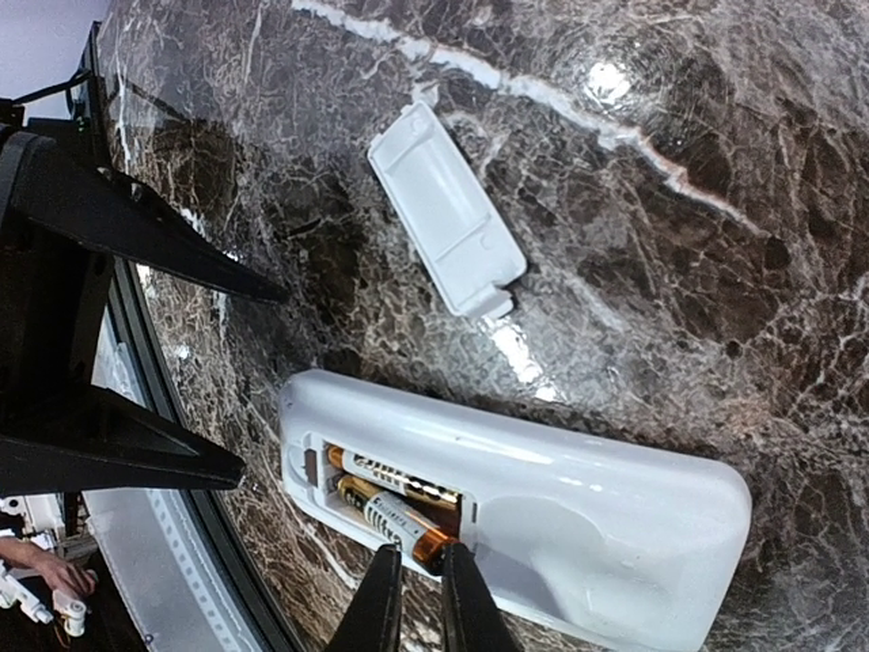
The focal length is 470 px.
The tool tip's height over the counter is 29 millimetres.
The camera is 99 millimetres above the counter.
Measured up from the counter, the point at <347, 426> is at 18 millimetres.
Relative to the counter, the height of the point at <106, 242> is 68 millimetres.
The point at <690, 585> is 19 millimetres above the counter.
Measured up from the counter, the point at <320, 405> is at 17 millimetres.
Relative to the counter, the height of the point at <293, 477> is 20 millimetres.
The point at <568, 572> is 20 millimetres above the counter.
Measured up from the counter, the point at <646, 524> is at 19 millimetres.
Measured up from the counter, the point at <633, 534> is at 19 millimetres.
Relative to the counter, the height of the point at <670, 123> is 0 millimetres.
